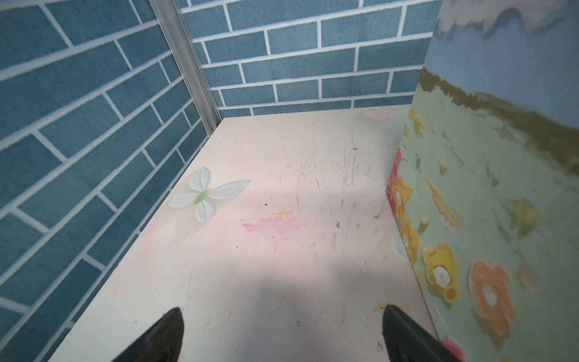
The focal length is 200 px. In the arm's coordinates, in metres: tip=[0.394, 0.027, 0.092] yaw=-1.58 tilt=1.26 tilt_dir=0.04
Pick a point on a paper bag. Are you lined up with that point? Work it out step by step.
Paper bag: pixel (488, 188)
Spot straight below the gripper: (295, 356)
Error right in the image ≈ 0.109 m
Error up in the image ≈ 0.042 m
Image right, in the arm's axes = (cos(yaw), sin(yaw)) = (cos(-1.58), sin(-1.58)) = (-0.009, -1.000)
Image up, in the arm's axes = (-sin(yaw), cos(yaw)) = (1.000, -0.009)
Move = error right × image right + error up × image up = 0.109 × (-0.009, -1.000) + 0.042 × (1.000, -0.009) = (0.041, -0.109) m
Goal = tip + move = (0.394, 0.027) + (0.041, -0.109) = (0.435, -0.082) m
Distance to move = √(0.041² + (-0.109)²) = 0.116 m
Lined up (within 0.02 m)? 0.116 ≥ 0.02, so no
